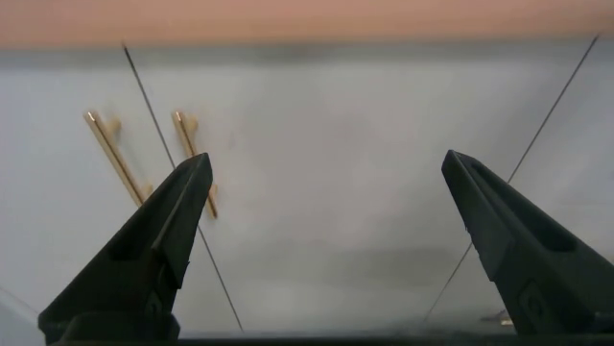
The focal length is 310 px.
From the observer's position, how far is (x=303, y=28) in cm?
20.8

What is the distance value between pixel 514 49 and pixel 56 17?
0.327 metres

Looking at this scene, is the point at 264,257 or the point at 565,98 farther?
the point at 264,257

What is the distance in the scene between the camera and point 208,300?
1.792 ft

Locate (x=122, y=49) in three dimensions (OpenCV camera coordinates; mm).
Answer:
(-135, -95, 226)

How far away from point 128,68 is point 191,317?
524mm

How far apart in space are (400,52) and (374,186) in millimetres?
150

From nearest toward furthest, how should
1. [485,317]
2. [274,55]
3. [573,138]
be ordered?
1. [274,55]
2. [573,138]
3. [485,317]

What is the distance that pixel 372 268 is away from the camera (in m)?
0.471

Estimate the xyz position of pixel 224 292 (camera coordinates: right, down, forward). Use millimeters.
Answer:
(-136, 195, 521)

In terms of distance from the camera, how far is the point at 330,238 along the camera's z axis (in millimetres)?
409

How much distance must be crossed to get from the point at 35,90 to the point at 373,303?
0.564 m

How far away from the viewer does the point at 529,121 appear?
0.914ft

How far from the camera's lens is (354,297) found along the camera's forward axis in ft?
1.804

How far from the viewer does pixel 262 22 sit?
0.672 feet

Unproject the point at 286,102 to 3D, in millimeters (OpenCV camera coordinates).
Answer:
(-16, -63, 260)

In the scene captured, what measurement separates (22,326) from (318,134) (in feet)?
2.415

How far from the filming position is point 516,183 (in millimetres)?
340

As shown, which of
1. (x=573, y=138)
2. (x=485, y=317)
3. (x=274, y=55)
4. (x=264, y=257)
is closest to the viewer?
(x=274, y=55)

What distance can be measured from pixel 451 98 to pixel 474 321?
1.981 feet

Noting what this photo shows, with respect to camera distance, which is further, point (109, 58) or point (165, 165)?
point (165, 165)

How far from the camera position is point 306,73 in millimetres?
241

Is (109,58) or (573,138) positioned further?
(573,138)
